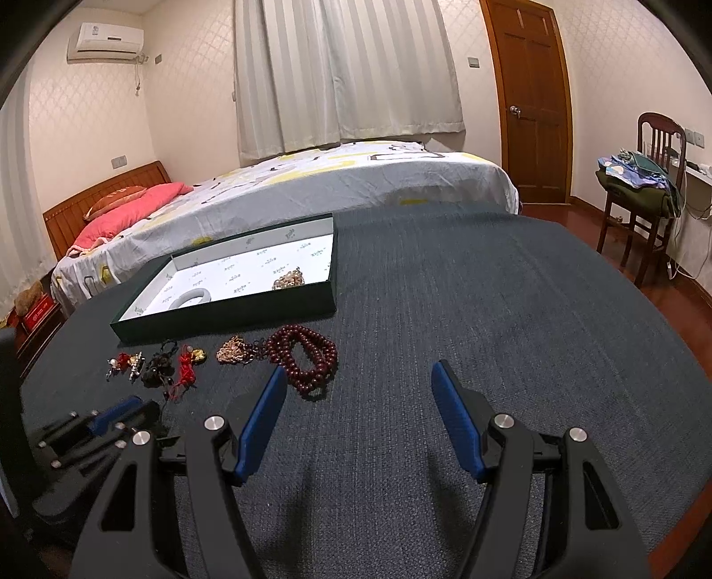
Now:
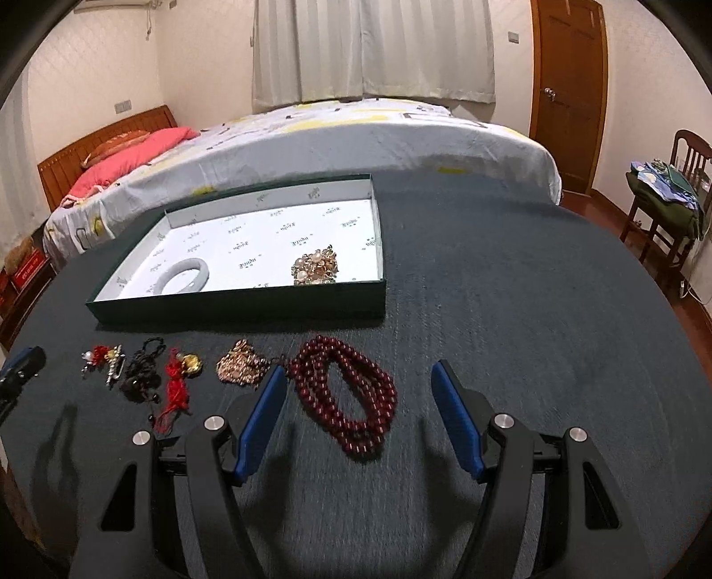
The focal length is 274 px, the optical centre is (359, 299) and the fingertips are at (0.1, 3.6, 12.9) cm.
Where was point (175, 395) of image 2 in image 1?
[185, 373]
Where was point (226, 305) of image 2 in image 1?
[222, 312]
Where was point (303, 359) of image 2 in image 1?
[275, 339]
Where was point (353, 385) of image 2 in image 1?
[309, 354]
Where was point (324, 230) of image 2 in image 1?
[298, 260]
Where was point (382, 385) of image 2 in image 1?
[328, 350]
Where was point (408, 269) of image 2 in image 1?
[358, 279]
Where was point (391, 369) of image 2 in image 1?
[336, 341]
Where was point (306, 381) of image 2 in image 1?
[277, 353]
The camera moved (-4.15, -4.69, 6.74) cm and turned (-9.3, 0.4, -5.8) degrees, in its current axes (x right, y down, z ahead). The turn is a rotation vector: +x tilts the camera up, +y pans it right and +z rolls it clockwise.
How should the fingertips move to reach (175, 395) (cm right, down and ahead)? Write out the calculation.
Same point in image 1: (185, 373)
Lens distortion: too large to triangulate
Estimated depth ≈ 14.6 cm
Right of the camera ≈ -12.6 cm
Down from the camera ≈ 6.5 cm
From the fingertips = (right, down, depth) − fingertips = (-12.6, 6.5, 14.6) − (0.1, 3.6, 12.9) = (-12.7, 2.9, 1.7) cm
Is that point where the fingertips would close? no
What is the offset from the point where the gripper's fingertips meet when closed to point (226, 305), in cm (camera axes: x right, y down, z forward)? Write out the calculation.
Same point in image 1: (222, 312)
Lens distortion: small
Without the rotation = (222, 312) rotated by (9.3, -0.4, 5.8) degrees = (220, 253)
Disparity in y = 253 − 305 = -52 px
Pixels from centre = 253 − 299 = -46 px
Depth = (focal length × move down − pixels from centre × move ahead) ÷ disparity = (274 × (-4.69) − (-46) × 6.74) ÷ (-52) = (-1285.06 − (-310.04)) ÷ (-52) = -975.02 ÷ (-52) = 18.8 cm
Right of the camera ≈ -10.0 cm
Down from the camera ≈ 0.4 cm
From the fingertips = (right, down, depth) − fingertips = (-10.0, 0.4, 18.8) − (0.1, 3.6, 12.9) = (-10.1, -3.2, 5.9) cm
Is that point where the fingertips would close? no
